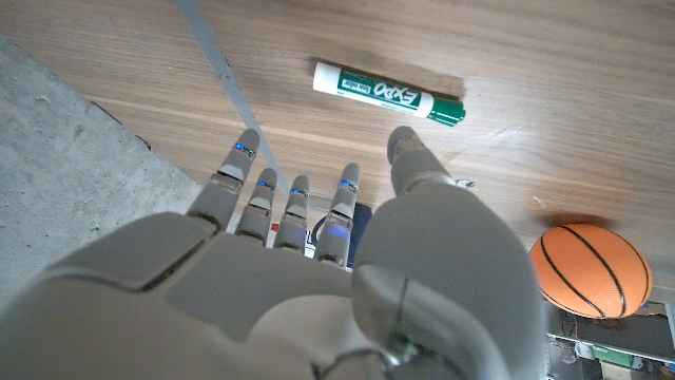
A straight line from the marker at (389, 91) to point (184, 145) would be 332 millimeters long.
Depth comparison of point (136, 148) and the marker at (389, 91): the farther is point (136, 148).
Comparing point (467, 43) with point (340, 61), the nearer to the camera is point (467, 43).
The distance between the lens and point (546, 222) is 351 millimeters.
